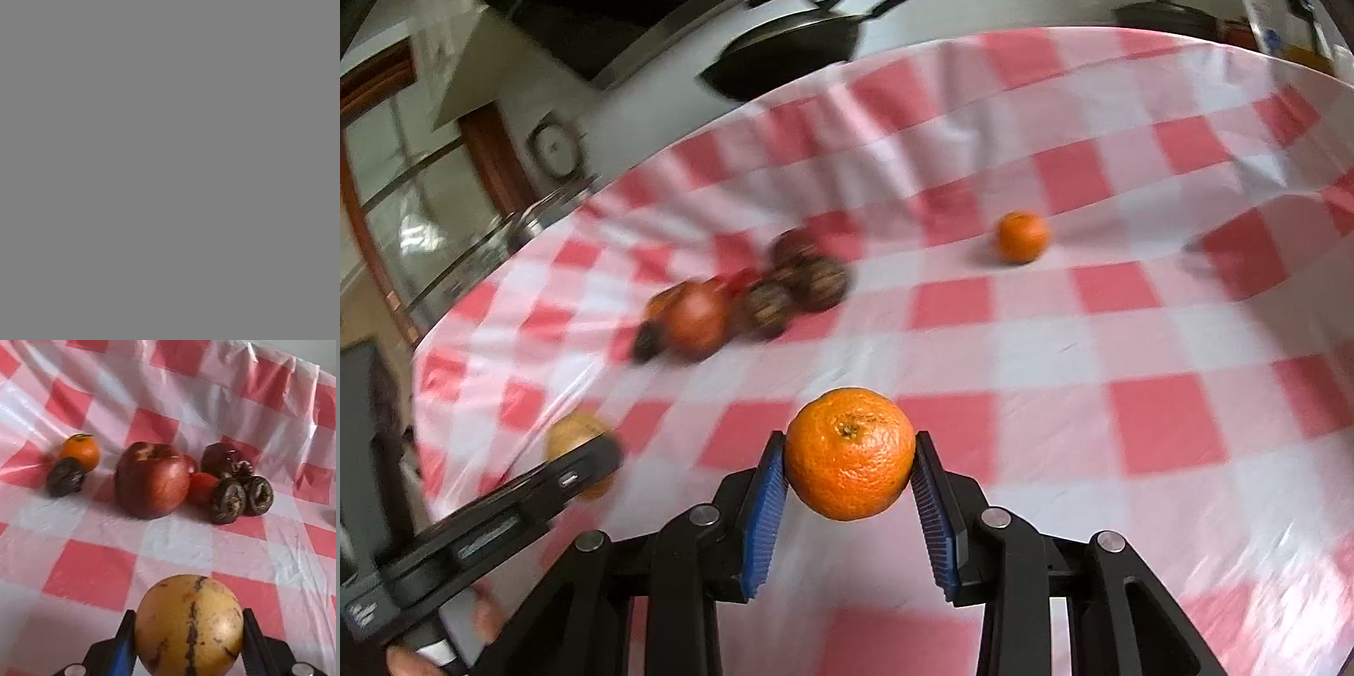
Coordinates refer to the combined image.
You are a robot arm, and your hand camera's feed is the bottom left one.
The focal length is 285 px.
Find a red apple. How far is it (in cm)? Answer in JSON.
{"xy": [152, 479], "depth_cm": 21.9}
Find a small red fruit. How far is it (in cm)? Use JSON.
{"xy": [203, 486], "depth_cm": 27.0}
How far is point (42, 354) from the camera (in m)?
0.255
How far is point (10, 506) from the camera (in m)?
0.215
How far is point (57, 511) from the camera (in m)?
0.227
